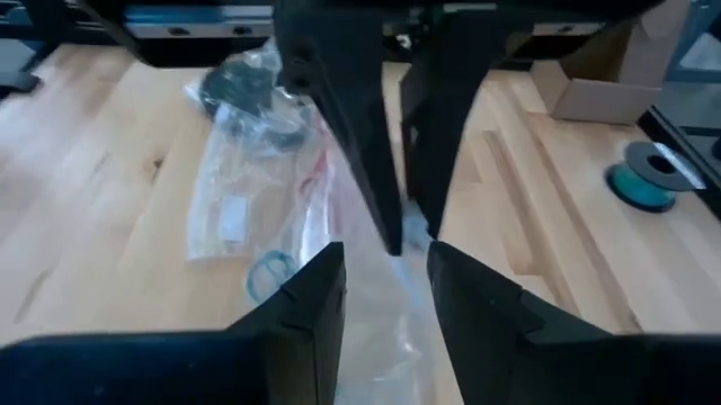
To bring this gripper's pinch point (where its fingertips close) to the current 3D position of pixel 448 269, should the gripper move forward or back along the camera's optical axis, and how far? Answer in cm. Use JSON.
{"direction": "back", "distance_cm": 1.9}

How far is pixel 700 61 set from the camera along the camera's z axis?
135.0 centimetres

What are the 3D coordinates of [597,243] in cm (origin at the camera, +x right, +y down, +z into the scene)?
(21.1, 3.8, 32.3)

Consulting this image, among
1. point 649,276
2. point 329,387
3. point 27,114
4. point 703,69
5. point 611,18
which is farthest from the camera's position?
point 703,69

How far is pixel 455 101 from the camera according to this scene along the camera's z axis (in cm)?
11.9

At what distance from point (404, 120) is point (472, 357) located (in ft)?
0.297

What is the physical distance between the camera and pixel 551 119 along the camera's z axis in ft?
1.437

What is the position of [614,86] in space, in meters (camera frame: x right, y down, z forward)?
(0.284, -0.128, 0.403)

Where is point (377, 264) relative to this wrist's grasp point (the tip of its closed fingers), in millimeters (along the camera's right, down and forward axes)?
(4, 32, 182)

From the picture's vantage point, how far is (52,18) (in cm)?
43.8

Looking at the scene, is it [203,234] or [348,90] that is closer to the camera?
[348,90]

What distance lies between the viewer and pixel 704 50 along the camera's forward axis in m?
1.409

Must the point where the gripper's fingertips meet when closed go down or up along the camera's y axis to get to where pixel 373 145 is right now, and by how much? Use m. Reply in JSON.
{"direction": "up", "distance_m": 0.036}

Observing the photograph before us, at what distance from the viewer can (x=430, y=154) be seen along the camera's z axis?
0.120m

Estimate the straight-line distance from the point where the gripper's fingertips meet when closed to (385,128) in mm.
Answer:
42

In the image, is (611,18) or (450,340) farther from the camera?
(611,18)

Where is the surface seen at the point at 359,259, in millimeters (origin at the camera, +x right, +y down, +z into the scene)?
(0, 46, 292)

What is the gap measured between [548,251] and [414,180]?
0.786 ft

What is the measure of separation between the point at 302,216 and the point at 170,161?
14.2 centimetres

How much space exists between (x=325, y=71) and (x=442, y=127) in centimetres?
4.1

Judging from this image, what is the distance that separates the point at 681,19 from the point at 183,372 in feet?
1.597

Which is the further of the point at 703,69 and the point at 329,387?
the point at 703,69

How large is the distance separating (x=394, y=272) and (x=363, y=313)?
42 millimetres

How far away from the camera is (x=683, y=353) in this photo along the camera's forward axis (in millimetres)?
36

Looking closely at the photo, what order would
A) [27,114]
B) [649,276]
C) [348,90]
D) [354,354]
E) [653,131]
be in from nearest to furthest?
1. [348,90]
2. [354,354]
3. [649,276]
4. [27,114]
5. [653,131]

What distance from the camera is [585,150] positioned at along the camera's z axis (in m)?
0.407

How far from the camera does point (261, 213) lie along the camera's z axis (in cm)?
31.0
